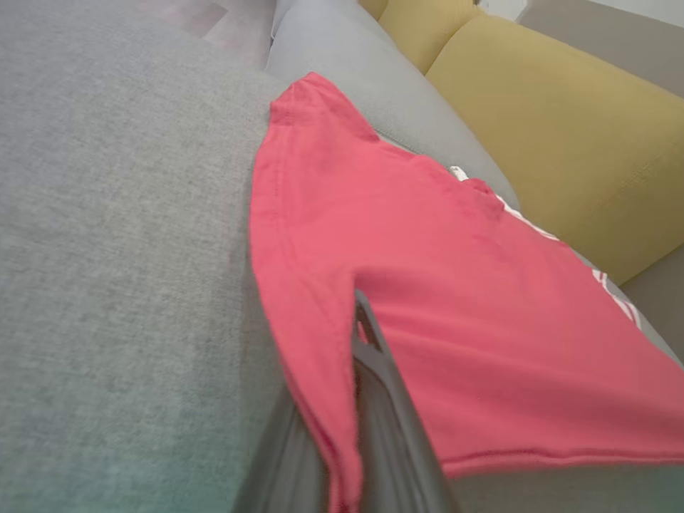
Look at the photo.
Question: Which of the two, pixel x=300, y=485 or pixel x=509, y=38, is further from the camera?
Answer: pixel x=509, y=38

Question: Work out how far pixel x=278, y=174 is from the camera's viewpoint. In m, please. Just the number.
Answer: 0.19

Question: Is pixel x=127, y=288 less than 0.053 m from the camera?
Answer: No

